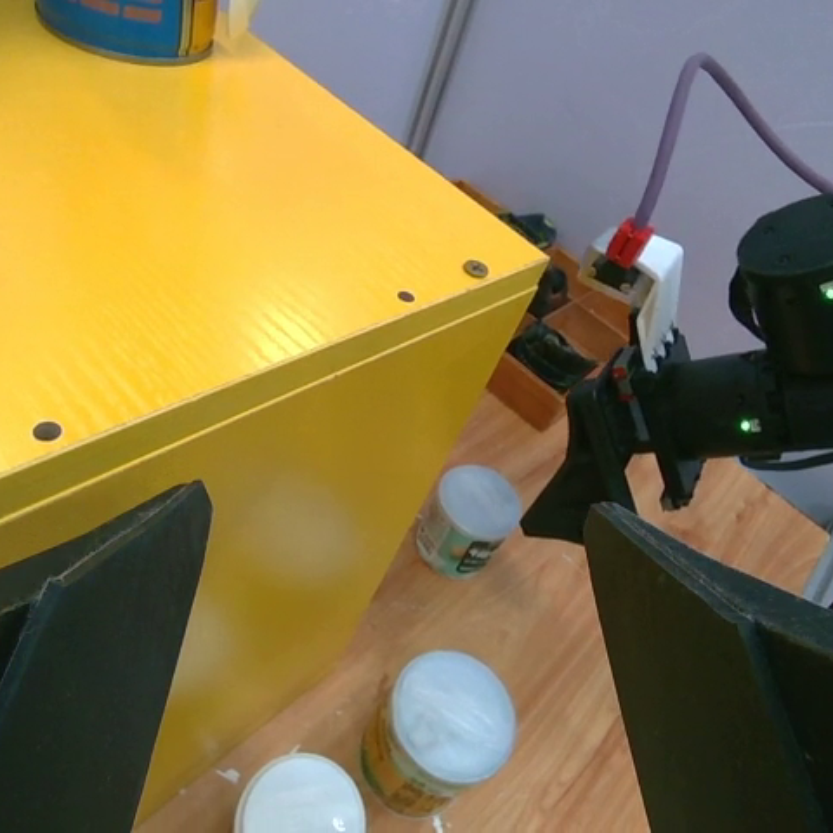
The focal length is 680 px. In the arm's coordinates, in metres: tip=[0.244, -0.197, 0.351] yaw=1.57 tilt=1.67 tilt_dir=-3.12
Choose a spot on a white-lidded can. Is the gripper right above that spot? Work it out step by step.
White-lidded can: at (301, 793)
Going straight down, the gripper lands at: (394, 506)
Error right in the image ≈ 0.020 m (measured in the arm's xy plane; from this camera angle, the point appears left of the landing spot)
Error up in the image ≈ 0.021 m (measured in the arm's xy plane; from this camera angle, the point appears below the landing spot)
Image right, in the arm's axes = (cos(yaw), sin(yaw)) = (cos(1.57), sin(1.57)) = (0.001, 1.000)
Image up, in the arm's axes = (-sin(yaw), cos(yaw)) = (-1.000, 0.001)
Move = error right * image right + error up * image up = 0.020 * (0.001, 1.000) + 0.021 * (-1.000, 0.001) = (-0.021, 0.020) m
New position = tip + move = (0.244, -0.197) + (-0.021, 0.020) = (0.223, -0.177) m
Distance to move = sqrt((-0.021)^2 + 0.020^2) = 0.029 m
Lined up (within 0.02 m)? 0.029 >= 0.02, so no
